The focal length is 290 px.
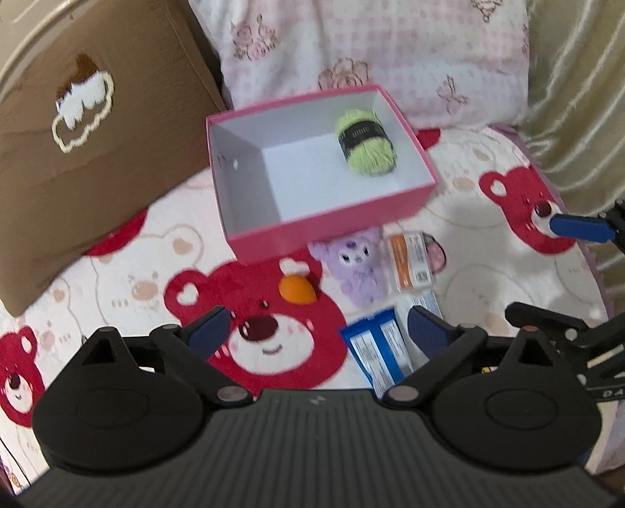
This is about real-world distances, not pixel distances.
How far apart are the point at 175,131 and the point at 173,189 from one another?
112 mm

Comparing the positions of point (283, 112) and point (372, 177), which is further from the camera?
point (372, 177)

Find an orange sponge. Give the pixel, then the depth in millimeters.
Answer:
(297, 289), 386 millimeters

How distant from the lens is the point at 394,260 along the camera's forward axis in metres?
0.41

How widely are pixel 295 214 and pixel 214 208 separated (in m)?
0.14

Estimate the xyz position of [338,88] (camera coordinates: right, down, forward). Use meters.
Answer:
(0.036, -0.243, 0.415)

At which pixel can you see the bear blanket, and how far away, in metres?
(117,273), 0.413 metres

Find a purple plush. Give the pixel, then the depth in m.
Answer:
(359, 270), 0.397 m

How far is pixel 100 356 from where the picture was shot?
6.8 cm

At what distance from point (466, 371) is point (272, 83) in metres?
0.46

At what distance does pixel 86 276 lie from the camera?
1.334 ft

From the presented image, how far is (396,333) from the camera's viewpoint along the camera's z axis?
0.37 m

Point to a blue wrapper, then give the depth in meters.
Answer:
[377,351], 0.364 meters

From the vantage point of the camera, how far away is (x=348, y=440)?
45mm

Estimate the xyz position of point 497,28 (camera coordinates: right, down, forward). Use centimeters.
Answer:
(35.2, -41.2, 36.3)

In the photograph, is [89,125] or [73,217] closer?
[89,125]

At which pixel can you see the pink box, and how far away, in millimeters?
(331, 230), 394 millimeters

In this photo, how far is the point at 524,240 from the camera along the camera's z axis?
0.43 metres

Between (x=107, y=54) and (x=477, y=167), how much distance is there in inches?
25.99

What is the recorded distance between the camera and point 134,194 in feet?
1.36

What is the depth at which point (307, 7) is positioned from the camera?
0.32 meters

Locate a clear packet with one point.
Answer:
(412, 265)

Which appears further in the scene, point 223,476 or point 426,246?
point 426,246
